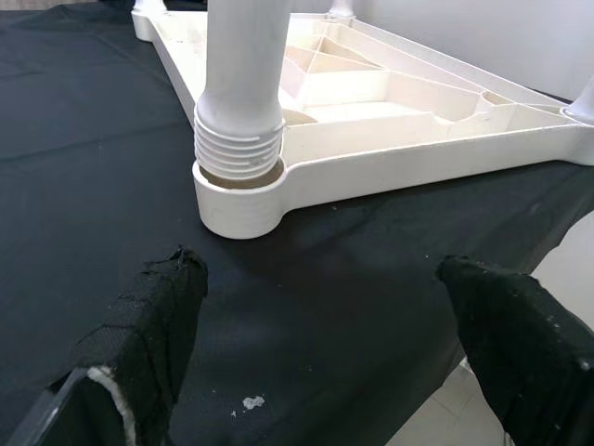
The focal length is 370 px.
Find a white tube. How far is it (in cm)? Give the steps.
Pixel: (238, 116)
Edges: (205, 86), (277, 91)
Size in pixels = √((277 - 205)² + (91 - 86)²) = 72 px
Real size ≈ 3.6 cm
Depth = focal length × real size / size in pixels = 370 × 3.6 / 72 = 18.5 cm
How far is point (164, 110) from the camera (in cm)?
38.1
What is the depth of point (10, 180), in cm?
27.1
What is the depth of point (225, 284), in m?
0.208
